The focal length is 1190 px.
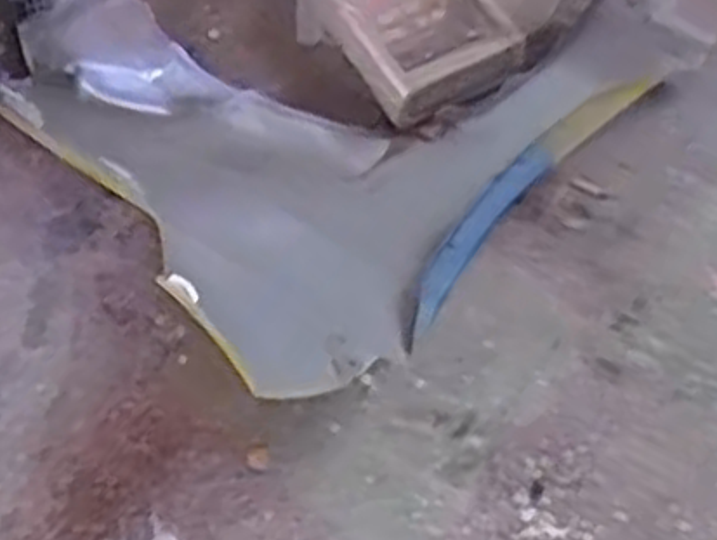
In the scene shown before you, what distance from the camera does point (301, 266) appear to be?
137.9 cm

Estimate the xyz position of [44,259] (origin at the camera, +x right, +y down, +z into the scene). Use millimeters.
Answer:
(-394, -13, 1486)

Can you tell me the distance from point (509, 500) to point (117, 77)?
2.509ft

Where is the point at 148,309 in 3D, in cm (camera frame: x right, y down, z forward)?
(-25.8, 4.9, 146.1)

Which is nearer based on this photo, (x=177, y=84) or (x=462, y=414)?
(x=462, y=414)

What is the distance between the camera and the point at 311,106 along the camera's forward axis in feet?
5.443

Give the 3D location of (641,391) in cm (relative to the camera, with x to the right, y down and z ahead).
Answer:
(34.7, 14.9, 147.3)

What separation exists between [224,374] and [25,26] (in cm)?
59.4

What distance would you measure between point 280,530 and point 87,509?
0.715ft

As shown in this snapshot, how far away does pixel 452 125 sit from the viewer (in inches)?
62.11

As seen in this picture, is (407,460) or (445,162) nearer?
(407,460)

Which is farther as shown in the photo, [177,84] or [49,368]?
[177,84]

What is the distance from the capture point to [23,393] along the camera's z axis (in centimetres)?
140.5

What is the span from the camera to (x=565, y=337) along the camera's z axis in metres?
1.495

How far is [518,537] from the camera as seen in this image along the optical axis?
4.498 ft

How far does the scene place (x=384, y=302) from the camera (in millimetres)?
1373

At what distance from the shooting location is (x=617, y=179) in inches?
63.59

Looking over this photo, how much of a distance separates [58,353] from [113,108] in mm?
348

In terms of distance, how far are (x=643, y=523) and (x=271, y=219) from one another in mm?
562

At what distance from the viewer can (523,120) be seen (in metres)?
1.556

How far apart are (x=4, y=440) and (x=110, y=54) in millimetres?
552
